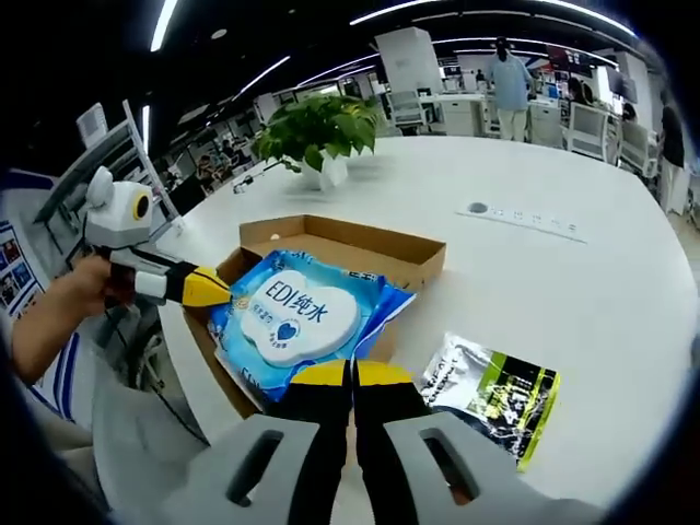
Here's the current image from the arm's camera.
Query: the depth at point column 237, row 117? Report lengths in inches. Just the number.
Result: 195.8
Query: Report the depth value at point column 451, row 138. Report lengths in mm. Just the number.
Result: 797
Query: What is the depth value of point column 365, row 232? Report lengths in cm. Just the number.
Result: 37.8
